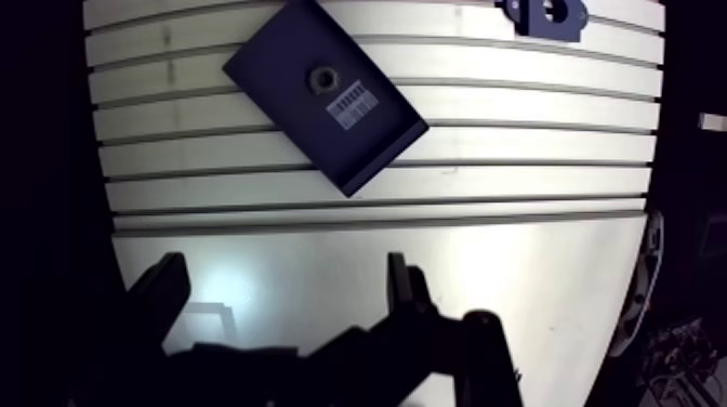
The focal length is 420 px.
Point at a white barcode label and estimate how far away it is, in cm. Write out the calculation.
Location: (354, 102)
Edges: (336, 119), (367, 91)
Span in pixels = sqrt((367 - 336)^2 + (119 - 91)^2) = 42 px
Physical span ≈ 4.9 cm
Depth = focal length * physical span / span in pixels = 420 * 4.9 / 42 = 49.0 cm
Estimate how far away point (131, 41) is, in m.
0.422
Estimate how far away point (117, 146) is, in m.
0.471
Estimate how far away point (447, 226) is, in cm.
52.7
